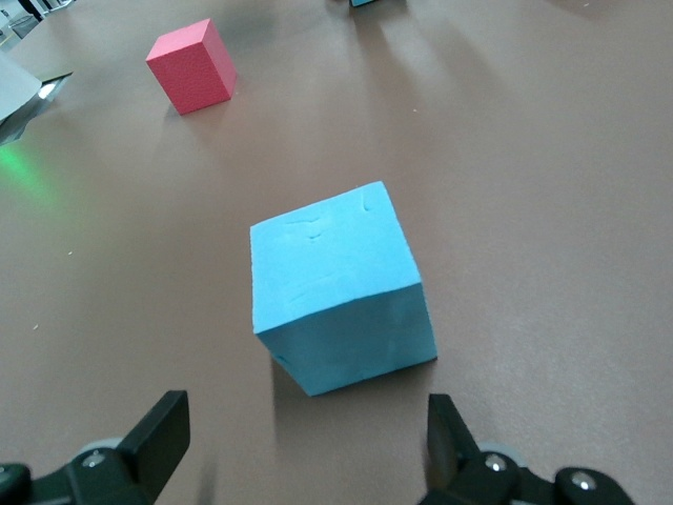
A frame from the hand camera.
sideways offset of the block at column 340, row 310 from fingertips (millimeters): right by 11
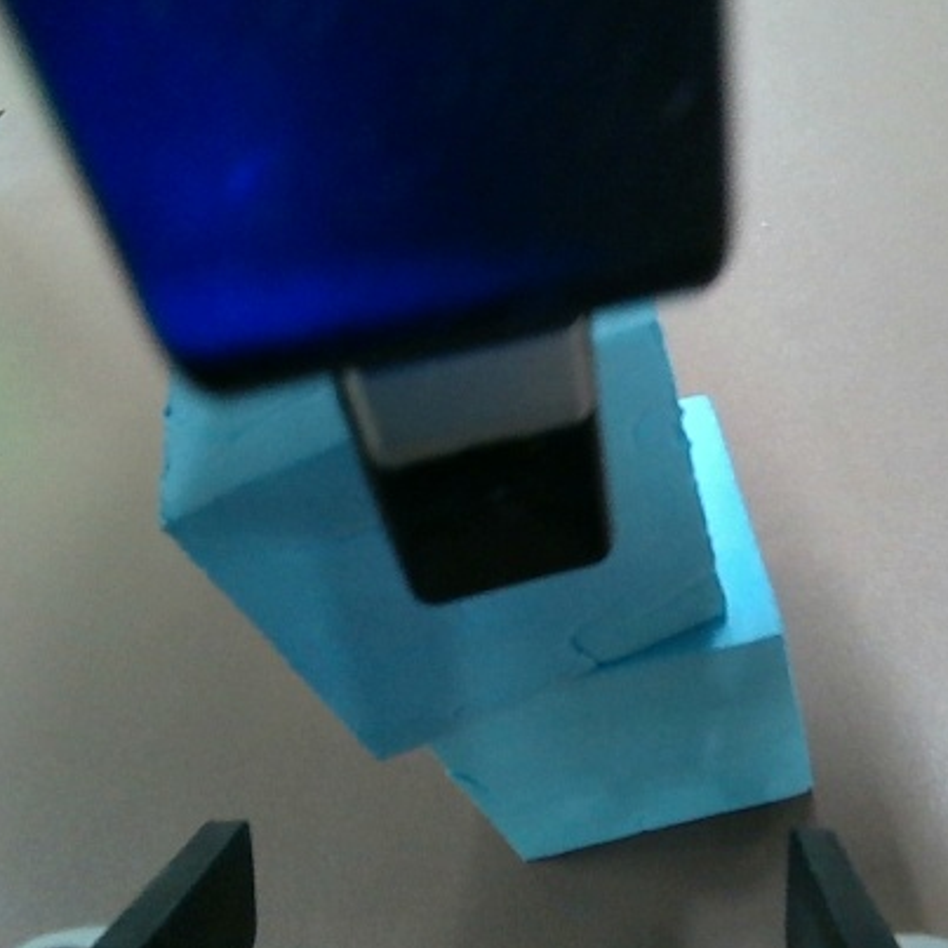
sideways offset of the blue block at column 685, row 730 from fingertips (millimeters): right by 28
